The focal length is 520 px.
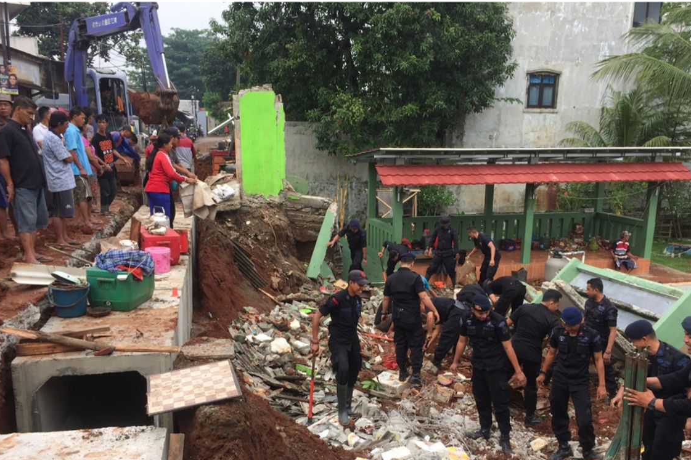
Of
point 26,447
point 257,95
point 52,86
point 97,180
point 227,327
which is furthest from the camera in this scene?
point 52,86

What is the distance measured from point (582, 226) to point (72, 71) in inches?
556

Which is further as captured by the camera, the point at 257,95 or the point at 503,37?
the point at 503,37

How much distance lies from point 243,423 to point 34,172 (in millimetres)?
3816

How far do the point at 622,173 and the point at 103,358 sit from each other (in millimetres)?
11852

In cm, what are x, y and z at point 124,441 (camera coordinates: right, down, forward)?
(-150, 144, 358)

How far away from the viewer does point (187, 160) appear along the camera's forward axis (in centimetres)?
1054

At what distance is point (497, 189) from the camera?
19498 millimetres

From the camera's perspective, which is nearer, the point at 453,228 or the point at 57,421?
the point at 57,421

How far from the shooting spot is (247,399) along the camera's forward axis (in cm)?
472

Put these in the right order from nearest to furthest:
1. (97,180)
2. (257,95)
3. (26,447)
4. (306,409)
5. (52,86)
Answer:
1. (26,447)
2. (306,409)
3. (97,180)
4. (257,95)
5. (52,86)

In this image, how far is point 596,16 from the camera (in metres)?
18.5

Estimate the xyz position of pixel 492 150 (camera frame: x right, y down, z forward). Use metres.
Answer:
(3.17, -1.71, 11.24)

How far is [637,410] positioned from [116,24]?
13682 millimetres

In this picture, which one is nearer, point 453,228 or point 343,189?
point 453,228

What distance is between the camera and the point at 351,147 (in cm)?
1727

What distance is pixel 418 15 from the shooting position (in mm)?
15422

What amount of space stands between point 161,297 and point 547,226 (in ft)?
35.7

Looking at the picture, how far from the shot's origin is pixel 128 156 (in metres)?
11.2

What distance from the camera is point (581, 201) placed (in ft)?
58.2

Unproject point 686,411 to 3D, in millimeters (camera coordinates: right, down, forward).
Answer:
(2638, 1405, 4023)

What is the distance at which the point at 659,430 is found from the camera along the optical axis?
15.5 ft

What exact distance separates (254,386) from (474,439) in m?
2.66
